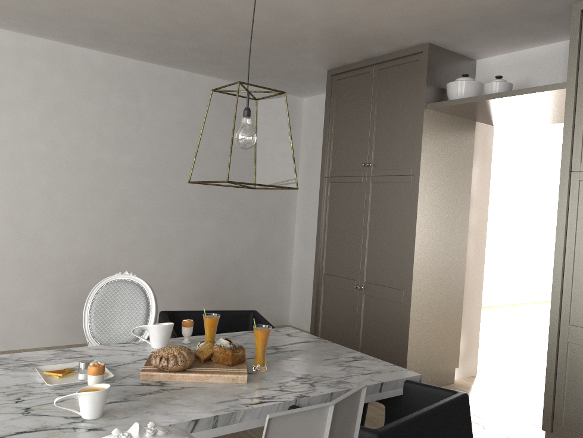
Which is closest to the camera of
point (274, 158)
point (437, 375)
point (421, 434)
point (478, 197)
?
point (421, 434)

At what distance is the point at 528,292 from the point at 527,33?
600cm

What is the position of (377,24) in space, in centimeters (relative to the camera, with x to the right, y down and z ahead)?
(53, -120, 326)

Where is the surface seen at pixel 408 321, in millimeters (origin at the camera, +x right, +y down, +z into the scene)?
(788, 691, 3564)

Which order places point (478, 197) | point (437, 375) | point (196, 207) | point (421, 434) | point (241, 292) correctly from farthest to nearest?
point (241, 292), point (196, 207), point (478, 197), point (437, 375), point (421, 434)

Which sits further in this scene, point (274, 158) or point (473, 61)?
point (473, 61)

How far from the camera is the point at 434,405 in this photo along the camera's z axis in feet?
5.57

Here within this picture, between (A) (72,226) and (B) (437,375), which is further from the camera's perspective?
(A) (72,226)

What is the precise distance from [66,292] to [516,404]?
11.2ft

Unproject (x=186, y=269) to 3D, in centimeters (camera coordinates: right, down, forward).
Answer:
(-96, 46, 482)

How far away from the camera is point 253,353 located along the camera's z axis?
7.23 feet

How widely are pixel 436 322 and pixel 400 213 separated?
2.68 ft

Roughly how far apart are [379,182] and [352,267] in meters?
0.70

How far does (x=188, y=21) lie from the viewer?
3.44 meters

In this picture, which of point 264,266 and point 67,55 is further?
point 264,266

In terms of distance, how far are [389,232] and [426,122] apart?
2.64ft

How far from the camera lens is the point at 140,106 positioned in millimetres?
4490

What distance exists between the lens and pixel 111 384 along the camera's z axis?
1.73 metres

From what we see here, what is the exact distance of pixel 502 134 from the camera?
7597 mm

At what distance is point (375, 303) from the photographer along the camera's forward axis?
386 cm

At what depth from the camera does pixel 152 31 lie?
12.1 ft

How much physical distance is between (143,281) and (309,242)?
285cm

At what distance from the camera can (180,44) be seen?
156 inches
